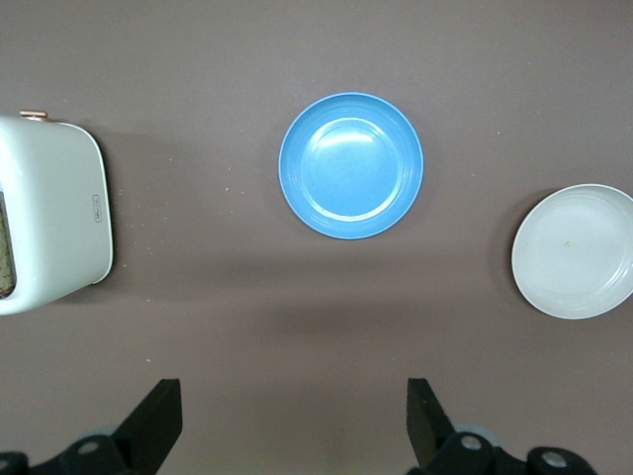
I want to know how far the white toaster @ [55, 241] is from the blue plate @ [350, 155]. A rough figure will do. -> 0.38 metres
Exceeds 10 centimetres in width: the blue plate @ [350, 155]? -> Yep
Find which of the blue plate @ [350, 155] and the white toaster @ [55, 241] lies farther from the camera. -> The blue plate
